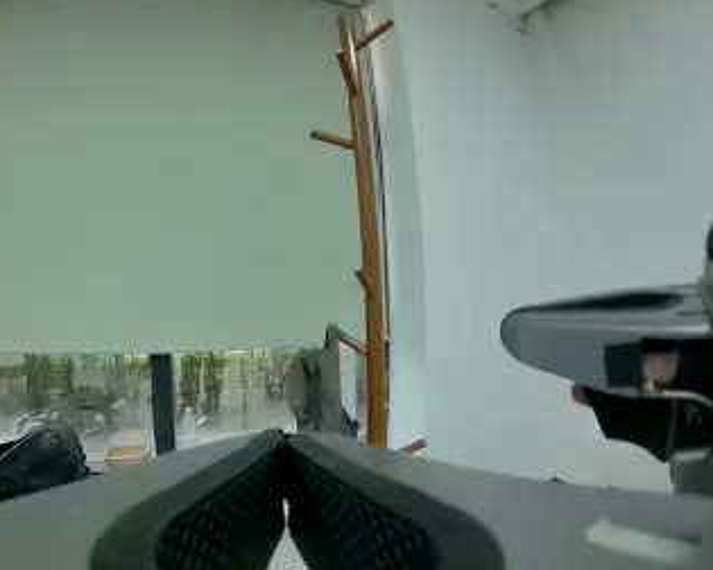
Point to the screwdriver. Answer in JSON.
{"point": null}

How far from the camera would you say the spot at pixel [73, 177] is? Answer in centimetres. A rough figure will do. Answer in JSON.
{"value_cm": 90}

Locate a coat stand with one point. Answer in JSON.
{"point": [367, 231]}

